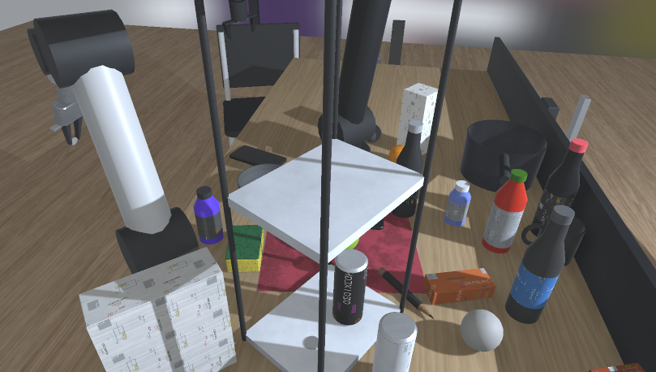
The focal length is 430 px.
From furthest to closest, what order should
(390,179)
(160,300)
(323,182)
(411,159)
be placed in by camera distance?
1. (411,159)
2. (390,179)
3. (160,300)
4. (323,182)

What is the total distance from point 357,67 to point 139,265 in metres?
0.658

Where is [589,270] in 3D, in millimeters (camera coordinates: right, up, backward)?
(514, -166, -841)

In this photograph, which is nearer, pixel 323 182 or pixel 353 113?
pixel 323 182

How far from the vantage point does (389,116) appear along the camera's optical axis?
58.18 inches

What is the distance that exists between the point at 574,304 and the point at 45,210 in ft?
7.908

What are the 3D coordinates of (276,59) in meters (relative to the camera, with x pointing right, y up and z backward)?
(-0.272, 0.672, -2.273)

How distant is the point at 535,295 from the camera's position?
2.374ft

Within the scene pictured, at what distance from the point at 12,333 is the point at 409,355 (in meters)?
1.683

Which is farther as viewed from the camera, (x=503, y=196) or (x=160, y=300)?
(x=503, y=196)

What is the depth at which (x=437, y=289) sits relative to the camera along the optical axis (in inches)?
30.79

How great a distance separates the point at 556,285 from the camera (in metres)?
0.843

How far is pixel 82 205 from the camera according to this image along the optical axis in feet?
7.441

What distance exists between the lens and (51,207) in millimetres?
2250

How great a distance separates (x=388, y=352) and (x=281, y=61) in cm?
194.6

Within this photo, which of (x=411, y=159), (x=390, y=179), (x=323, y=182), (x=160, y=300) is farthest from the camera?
(x=411, y=159)

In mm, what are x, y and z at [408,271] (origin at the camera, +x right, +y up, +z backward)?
(134, -142, -710)

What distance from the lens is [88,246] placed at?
2.009 m

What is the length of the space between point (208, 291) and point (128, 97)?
0.300 m

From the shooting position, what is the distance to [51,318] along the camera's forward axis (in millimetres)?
1663

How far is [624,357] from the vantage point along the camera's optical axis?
702mm

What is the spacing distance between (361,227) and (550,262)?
0.369 meters
